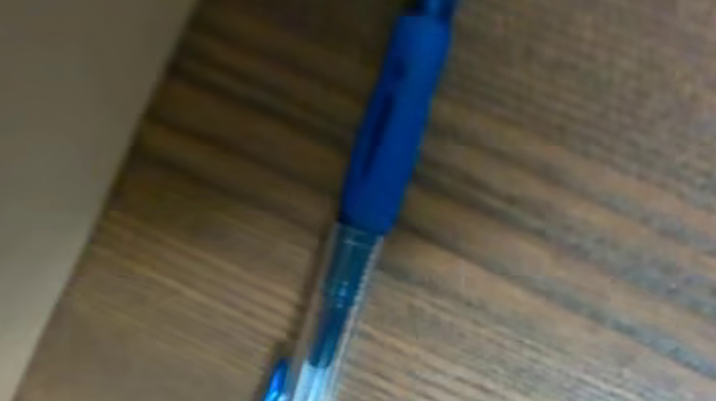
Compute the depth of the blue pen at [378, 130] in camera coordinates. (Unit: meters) 0.128 m.
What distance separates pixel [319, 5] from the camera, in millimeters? 138 mm.
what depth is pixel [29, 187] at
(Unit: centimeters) 11.2 cm.
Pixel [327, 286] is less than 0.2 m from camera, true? Yes.
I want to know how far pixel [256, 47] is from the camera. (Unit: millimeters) 139 mm.
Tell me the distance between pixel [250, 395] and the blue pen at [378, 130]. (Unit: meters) 0.064 m.
